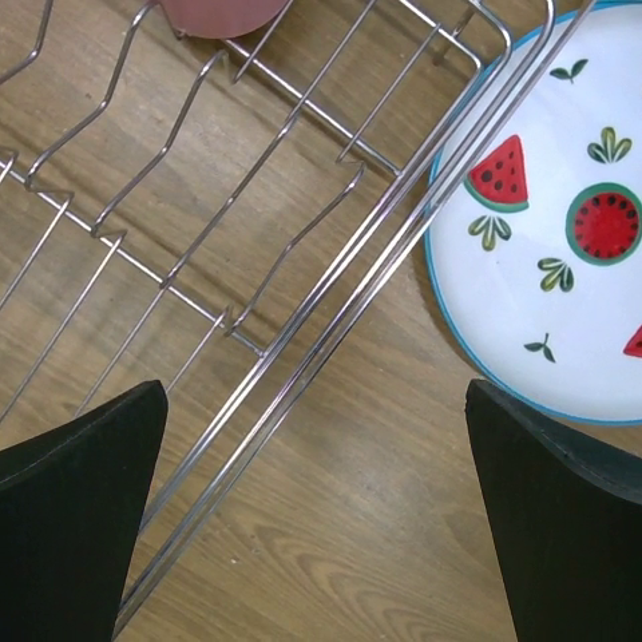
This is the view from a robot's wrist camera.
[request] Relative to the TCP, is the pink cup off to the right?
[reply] No.
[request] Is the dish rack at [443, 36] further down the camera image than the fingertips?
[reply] No.
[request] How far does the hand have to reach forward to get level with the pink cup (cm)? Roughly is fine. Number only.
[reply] 18
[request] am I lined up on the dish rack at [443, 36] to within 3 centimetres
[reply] No.
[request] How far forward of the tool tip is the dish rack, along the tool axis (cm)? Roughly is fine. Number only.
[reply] 20
